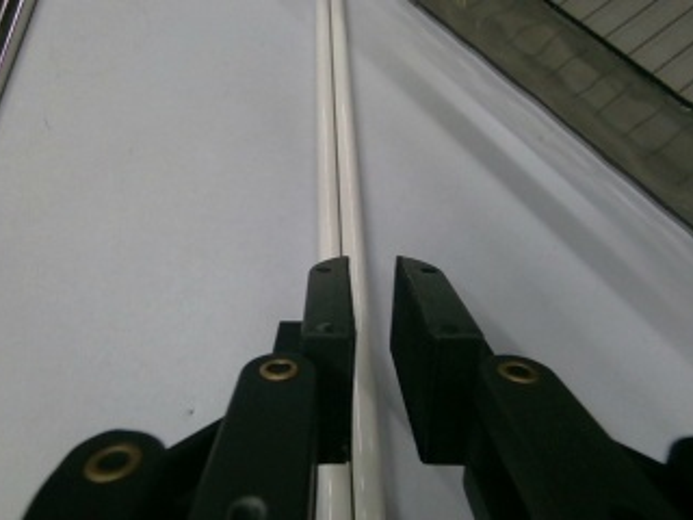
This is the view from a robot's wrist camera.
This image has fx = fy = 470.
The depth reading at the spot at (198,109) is 16 cm.
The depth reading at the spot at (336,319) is 8 cm.
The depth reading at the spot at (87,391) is 13 cm.
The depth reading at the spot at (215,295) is 14 cm.
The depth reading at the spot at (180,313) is 13 cm.
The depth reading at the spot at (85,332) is 13 cm.
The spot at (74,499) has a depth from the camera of 5 cm.
